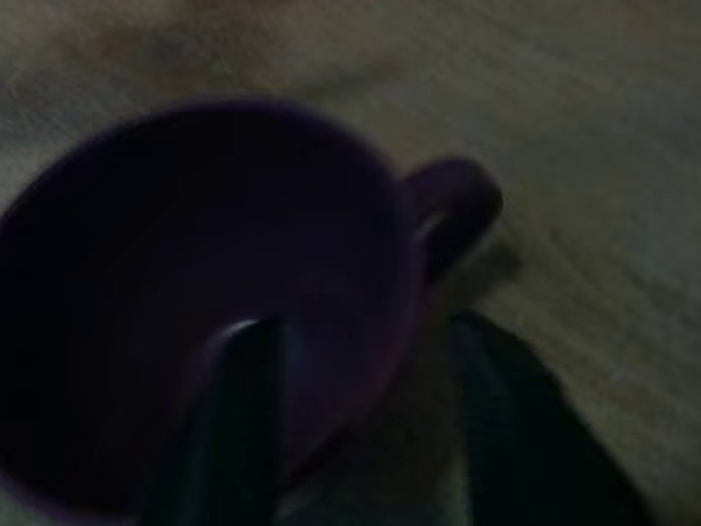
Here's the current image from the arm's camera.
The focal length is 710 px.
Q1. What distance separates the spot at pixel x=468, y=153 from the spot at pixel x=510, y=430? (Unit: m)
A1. About 0.142 metres apart.

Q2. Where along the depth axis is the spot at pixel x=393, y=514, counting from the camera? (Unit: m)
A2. 0.161 metres.

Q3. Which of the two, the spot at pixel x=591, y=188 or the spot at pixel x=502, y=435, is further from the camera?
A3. The spot at pixel x=591, y=188, by depth.

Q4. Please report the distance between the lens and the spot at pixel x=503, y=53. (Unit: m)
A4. I'd say 0.232 metres.

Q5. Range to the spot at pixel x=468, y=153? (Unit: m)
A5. Looks like 0.212 metres.

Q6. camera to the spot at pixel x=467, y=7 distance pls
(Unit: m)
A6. The depth is 0.247 metres.

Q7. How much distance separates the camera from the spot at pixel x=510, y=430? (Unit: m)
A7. Depth: 0.081 metres.

